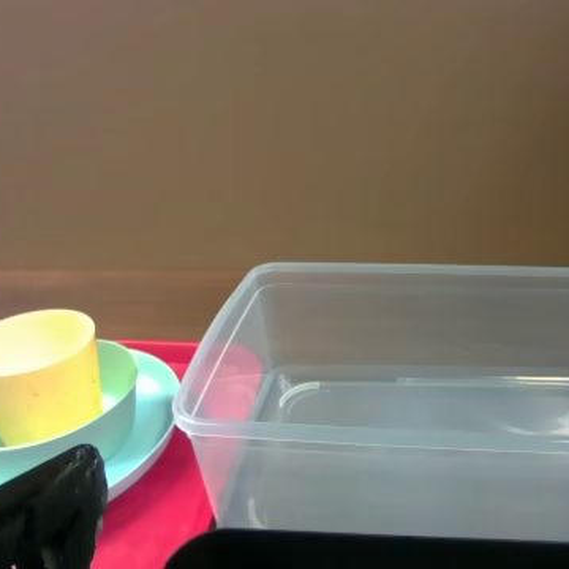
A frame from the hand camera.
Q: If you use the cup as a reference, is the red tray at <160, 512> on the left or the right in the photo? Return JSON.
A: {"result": "right"}
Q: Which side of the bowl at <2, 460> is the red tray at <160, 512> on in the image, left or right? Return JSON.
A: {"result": "right"}
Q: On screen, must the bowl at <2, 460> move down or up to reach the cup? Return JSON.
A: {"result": "up"}
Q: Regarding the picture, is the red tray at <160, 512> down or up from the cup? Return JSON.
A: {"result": "down"}
